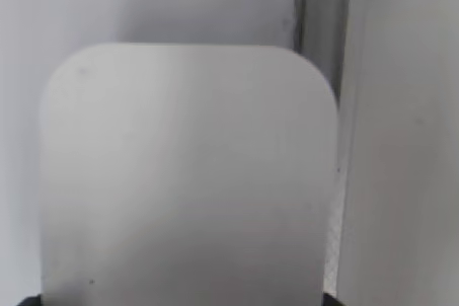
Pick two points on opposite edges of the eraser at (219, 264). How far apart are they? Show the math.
True size ≈ 5.8 cm
Edges: (42, 264), (322, 264)
Apparent size = 322 - 42 = 280 px
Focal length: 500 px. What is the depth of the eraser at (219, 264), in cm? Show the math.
Distance from the camera = focal length × true size / apparent size = 500 × 5.8 / 280 = 10.4 cm
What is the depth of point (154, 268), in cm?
10.3
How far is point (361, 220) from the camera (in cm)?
16.3
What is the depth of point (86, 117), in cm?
10.0
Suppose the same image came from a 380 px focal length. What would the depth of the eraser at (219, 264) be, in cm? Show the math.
Distance from the camera = focal length × true size / apparent size = 380 × 5.8 / 280 = 7.9 cm
